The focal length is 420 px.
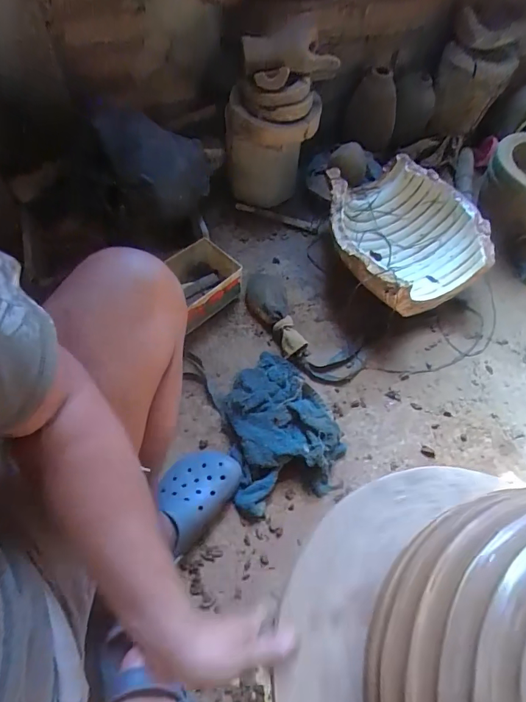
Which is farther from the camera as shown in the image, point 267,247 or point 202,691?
point 267,247

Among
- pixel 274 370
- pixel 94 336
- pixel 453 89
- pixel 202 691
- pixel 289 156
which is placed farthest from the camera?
pixel 453 89

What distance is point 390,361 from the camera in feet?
2.844

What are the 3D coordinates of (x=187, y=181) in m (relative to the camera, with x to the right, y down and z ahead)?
(-0.146, -0.328, 0.812)

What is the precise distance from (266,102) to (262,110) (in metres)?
0.018

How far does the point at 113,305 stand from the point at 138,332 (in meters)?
0.037

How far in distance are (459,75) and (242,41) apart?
67.1 cm

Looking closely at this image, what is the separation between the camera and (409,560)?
321 millimetres

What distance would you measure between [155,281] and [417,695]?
0.393 m

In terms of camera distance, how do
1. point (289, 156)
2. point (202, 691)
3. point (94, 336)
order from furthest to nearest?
point (289, 156) > point (202, 691) > point (94, 336)

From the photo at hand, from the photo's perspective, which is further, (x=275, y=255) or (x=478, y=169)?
(x=478, y=169)

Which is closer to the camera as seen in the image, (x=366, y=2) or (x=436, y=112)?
(x=366, y=2)

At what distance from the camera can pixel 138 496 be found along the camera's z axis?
1.209 feet

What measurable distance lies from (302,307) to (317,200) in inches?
11.32

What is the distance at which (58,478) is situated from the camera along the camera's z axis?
348 mm

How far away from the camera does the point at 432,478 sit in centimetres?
49.5

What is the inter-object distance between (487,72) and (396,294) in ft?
2.396

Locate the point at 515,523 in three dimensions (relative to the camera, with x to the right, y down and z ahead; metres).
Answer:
(0.167, 0.114, 0.277)

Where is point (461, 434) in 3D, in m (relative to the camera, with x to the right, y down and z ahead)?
(0.383, 0.162, 0.811)

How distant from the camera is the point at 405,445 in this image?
79.2cm

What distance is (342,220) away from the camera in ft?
2.750

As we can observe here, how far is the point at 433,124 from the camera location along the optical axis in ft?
3.876

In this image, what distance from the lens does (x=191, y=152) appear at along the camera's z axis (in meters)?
0.874
